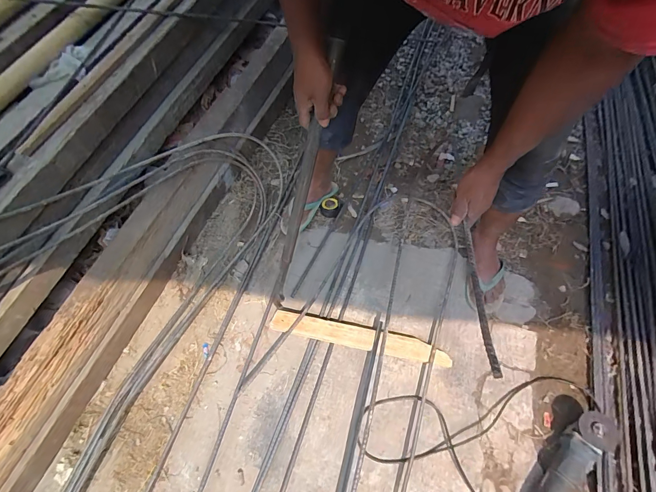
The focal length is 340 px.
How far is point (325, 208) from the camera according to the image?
3.994 ft

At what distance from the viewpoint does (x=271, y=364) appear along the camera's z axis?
99.7cm

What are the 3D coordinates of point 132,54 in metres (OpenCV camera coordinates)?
(-0.615, -0.603, 1.084)

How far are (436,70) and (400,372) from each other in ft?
4.504

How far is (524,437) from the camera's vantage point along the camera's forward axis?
34.18 inches

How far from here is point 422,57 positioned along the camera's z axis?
1642mm

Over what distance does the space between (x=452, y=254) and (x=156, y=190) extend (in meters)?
0.944

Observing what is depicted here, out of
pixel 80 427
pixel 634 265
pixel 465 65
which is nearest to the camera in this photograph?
pixel 80 427

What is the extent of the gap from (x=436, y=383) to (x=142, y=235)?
0.932 metres

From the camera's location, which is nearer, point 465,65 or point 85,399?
point 85,399

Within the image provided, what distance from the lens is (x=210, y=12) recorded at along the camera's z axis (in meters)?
1.359

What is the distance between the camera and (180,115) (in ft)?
4.285

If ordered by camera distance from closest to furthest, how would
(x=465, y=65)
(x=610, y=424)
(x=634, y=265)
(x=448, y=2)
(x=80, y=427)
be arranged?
(x=448, y=2)
(x=610, y=424)
(x=80, y=427)
(x=634, y=265)
(x=465, y=65)

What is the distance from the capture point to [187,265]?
3.774 feet

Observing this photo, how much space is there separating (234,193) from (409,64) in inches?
40.47

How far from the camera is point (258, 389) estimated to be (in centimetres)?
96.9

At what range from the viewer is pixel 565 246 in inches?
44.06

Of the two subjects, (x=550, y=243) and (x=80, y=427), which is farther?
(x=550, y=243)

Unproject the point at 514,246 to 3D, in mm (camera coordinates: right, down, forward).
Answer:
(611, 2, 1125)

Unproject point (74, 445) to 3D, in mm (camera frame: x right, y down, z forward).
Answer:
(-701, 550, 951)

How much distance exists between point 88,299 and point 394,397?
861mm

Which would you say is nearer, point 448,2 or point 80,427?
point 448,2

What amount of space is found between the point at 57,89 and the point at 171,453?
1148 millimetres
